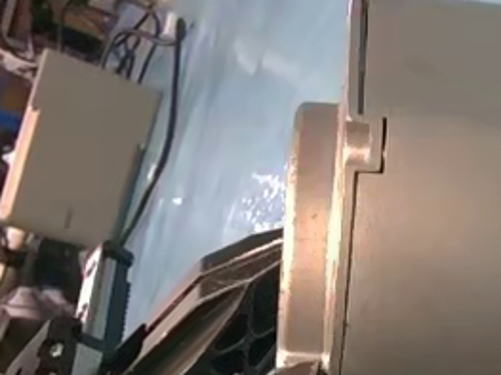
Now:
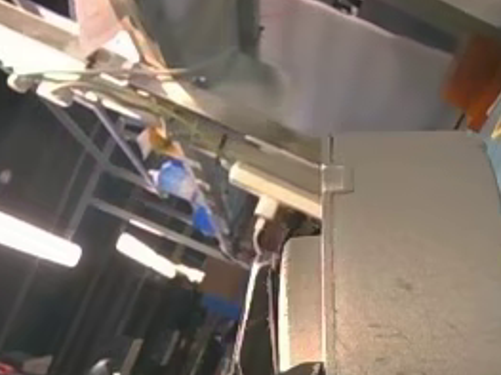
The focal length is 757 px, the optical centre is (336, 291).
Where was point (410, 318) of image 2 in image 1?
moved
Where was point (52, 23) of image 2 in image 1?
out of view
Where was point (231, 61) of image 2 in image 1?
out of view
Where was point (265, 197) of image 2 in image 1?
out of view
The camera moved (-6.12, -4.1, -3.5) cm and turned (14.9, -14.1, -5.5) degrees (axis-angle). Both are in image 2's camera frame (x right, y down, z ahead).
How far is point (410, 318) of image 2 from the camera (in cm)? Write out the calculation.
Same point in image 1: it moved, so can't triangulate
Depth ≈ 9.7 cm
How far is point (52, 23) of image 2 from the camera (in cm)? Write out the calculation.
Same point in image 1: out of view, so can't triangulate
Depth ≈ 80.4 cm
